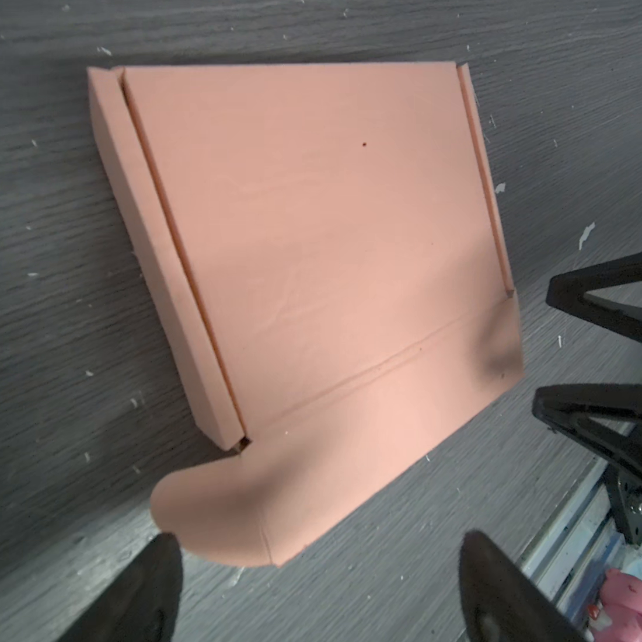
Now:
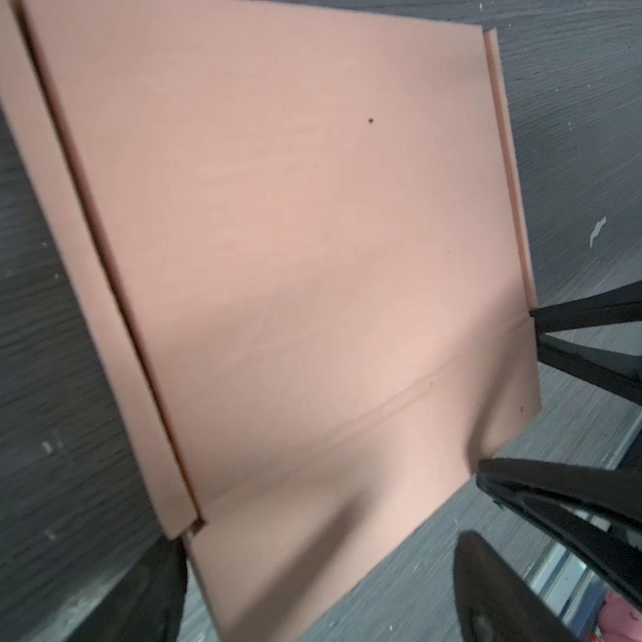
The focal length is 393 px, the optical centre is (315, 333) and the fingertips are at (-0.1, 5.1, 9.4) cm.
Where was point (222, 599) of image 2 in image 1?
[263, 498]
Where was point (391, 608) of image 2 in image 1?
[401, 560]
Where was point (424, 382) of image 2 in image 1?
[414, 348]
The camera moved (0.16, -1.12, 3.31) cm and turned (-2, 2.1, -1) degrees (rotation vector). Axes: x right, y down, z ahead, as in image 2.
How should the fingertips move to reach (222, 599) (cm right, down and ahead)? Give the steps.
In image 1: (263, 498)
Lens distortion: small
Corrected for the turn = (263, 498) rotated by (2, -2.1, 1) degrees = (246, 482)
Disparity in y = 482 - 599 = -117 px
Pixels from centre = 482 - 333 = 149 px
Depth = (focal length * move down - pixels from centre * move ahead) / disparity = (393 * (-1.12) - 149 * 3.31) / (-117) = (-440.16 - 493.19) / (-117) = -933.35 / (-117) = 8.0 cm
Right of the camera ~ -1.9 cm
Down from the camera ~ 5.1 cm
Offset = (right, down, depth) - fingertips = (-1.9, 5.1, 8.0) - (-0.1, 5.1, 9.4) = (-1.8, 0.0, -1.4) cm
Between the fingers? yes
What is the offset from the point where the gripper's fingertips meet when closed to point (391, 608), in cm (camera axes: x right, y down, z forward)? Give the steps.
In image 1: (401, 560)
Lens distortion: small
Corrected for the turn = (401, 560) rotated by (2, -2.1, 1) degrees = (381, 542)
Disparity in y = 542 - 608 = -66 px
Pixels from centre = 542 - 333 = 209 px
Depth = (focal length * move down - pixels from centre * move ahead) / disparity = (393 * (-1.12) - 209 * 3.31) / (-66) = (-440.16 - 691.79) / (-66) = -1131.95 / (-66) = 17.2 cm
Right of the camera ~ 3.3 cm
Down from the camera ~ 11.3 cm
Offset = (right, down, depth) - fingertips = (3.3, 11.3, 17.2) - (-0.1, 5.1, 9.4) = (3.4, 6.2, 7.8) cm
Between the fingers? no
